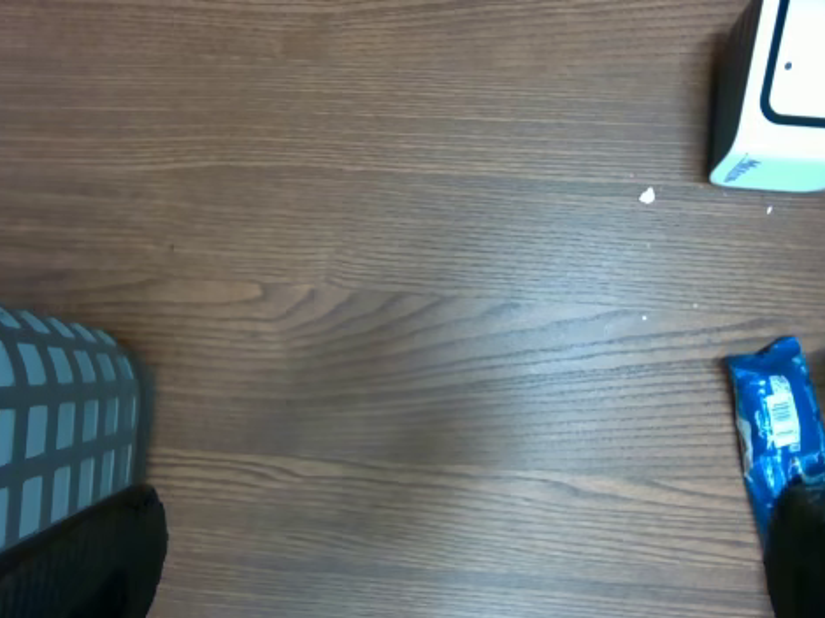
Right or left: which way to slide the gripper toward the grey basket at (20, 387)?

left

How much approach distance remains between the fingertips and the grey basket?

145 millimetres from the fingertips.

Ignoring left-right and up-down, how far ahead of the fingers along the tool axis is the long blue packet?

230 millimetres forward.

Looking at this frame, should the TCP go left to align with the long blue packet? Write 1 for yes and 0 for no.

0

